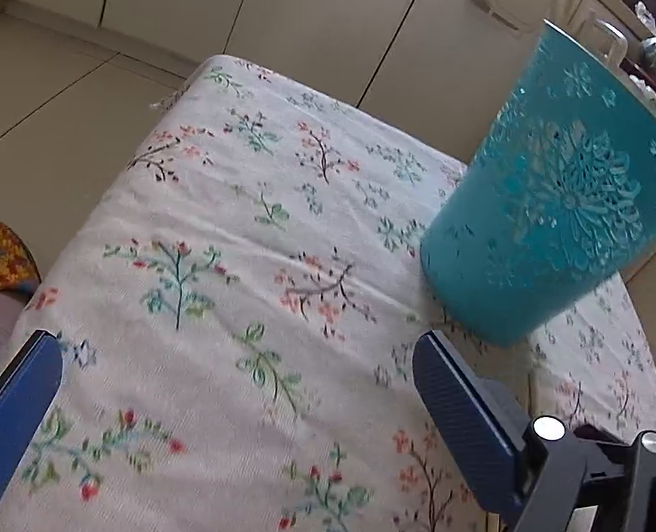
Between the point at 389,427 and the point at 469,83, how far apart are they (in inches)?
38.83

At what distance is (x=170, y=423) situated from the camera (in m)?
0.14

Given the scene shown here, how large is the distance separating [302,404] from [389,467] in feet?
0.15

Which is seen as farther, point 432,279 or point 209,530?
point 432,279

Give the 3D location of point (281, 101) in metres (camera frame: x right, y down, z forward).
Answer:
(-0.032, -0.122, 0.308)

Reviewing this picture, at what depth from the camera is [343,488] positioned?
153 millimetres

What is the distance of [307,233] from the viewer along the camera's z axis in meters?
0.23

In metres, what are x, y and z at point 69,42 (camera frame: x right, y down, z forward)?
(-0.694, -0.614, 0.935)

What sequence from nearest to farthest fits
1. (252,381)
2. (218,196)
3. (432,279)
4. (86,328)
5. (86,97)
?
(86,328)
(252,381)
(218,196)
(432,279)
(86,97)

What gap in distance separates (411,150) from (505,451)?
31.1 centimetres

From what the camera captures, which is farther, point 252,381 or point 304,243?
point 304,243

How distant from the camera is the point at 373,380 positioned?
0.19m

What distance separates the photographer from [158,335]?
154 mm

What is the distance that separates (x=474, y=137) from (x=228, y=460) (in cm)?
108.9

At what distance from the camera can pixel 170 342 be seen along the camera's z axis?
0.15 metres

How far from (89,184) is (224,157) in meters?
0.61

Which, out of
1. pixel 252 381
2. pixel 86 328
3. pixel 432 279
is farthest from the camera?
pixel 432 279

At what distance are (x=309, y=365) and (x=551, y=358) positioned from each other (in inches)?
7.59

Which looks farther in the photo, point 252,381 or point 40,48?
point 40,48

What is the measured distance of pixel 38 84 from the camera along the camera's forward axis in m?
0.79

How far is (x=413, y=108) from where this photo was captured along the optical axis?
1.03 metres

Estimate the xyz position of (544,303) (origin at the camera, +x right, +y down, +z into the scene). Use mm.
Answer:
(120, 23, 220)

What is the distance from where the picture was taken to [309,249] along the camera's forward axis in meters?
0.23
